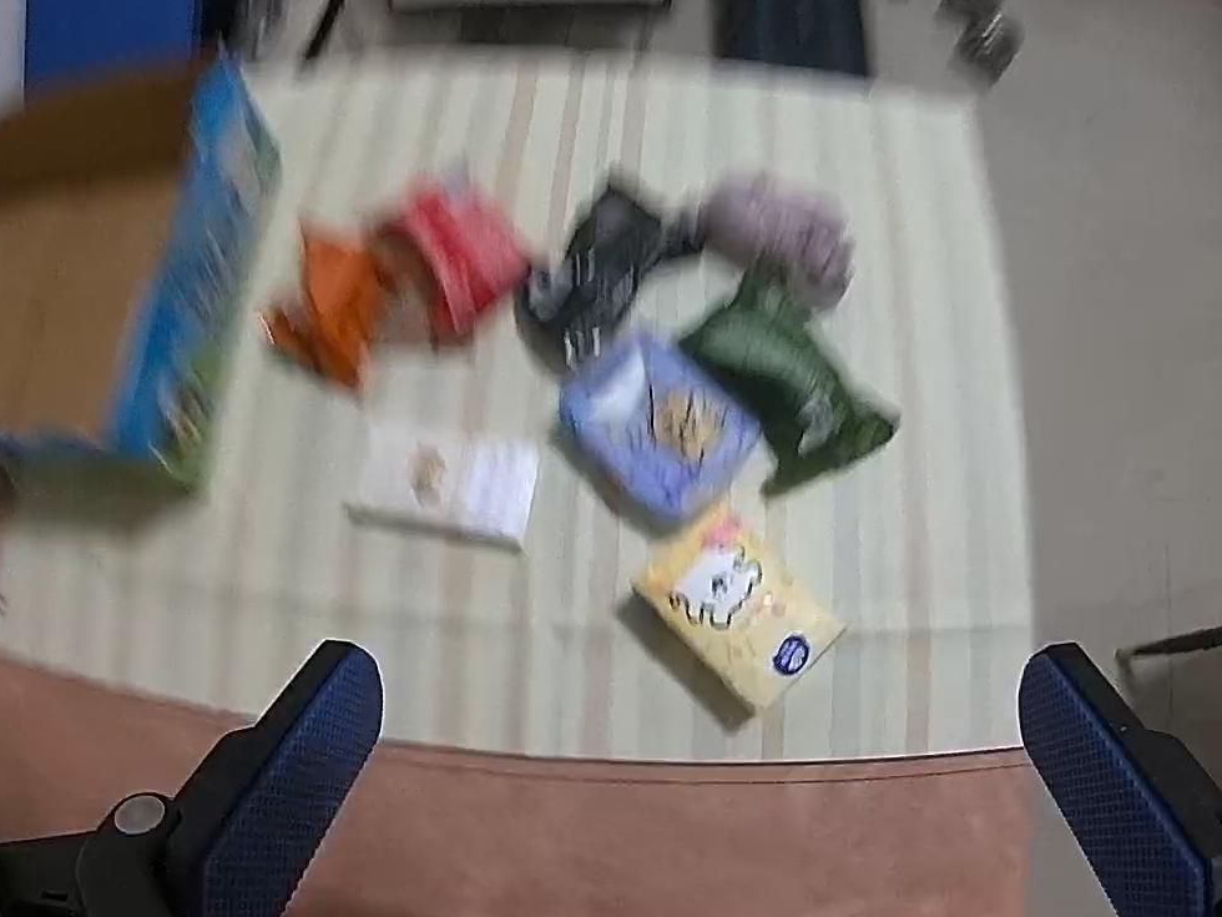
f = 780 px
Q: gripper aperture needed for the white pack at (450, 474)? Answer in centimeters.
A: 6.8 cm.
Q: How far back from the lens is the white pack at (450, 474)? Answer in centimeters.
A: 48.8 cm.
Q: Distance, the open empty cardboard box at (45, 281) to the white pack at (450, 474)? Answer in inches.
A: 16.6 in.
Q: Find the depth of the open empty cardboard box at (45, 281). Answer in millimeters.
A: 473 mm.
